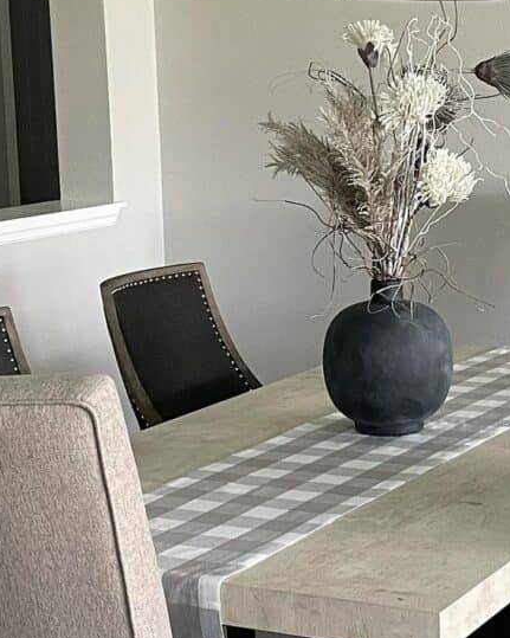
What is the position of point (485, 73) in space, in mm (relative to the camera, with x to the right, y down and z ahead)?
(396, -420, 2552)

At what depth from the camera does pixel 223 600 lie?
2057 millimetres

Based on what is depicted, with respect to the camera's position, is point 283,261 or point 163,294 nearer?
point 163,294

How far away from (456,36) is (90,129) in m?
1.19

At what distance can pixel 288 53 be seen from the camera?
15.2 feet

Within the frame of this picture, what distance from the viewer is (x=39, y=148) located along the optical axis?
19.0 ft

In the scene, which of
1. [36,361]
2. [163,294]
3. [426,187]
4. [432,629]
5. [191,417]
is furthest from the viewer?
[36,361]

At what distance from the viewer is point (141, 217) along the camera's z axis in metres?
4.88

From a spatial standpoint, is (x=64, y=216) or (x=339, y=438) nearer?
(x=339, y=438)

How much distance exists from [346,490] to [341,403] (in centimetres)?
37

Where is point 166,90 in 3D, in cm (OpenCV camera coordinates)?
(-29, -74, 488)

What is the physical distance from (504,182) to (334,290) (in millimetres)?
680

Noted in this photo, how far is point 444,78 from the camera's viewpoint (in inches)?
110

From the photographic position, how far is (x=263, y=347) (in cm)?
485

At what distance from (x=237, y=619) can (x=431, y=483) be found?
55 cm

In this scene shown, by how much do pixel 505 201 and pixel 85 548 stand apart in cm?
281

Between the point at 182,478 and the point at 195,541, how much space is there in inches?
14.4

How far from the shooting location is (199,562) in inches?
84.3

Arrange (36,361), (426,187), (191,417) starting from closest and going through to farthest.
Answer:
1. (426,187)
2. (191,417)
3. (36,361)

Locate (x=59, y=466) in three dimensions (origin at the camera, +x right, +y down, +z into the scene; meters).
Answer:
(-0.22, 0.17, 1.72)

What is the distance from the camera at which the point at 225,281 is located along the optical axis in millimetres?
4884

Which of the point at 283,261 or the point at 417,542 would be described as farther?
the point at 283,261

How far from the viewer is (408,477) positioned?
2536 mm
